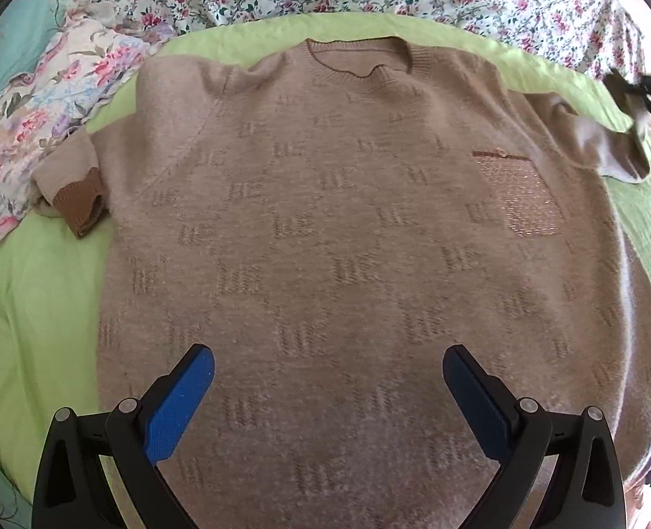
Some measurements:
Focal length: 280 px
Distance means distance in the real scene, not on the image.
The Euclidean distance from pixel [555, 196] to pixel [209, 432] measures 32.2 cm.
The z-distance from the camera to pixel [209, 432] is 11.3 cm.
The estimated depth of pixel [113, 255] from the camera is 15.9 cm.
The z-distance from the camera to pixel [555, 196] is 18.6 cm.
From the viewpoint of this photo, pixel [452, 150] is 19.9 cm away.
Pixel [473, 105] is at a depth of 23.6 cm.
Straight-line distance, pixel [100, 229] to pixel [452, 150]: 31.1 cm.
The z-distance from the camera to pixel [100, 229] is 18.2 cm.
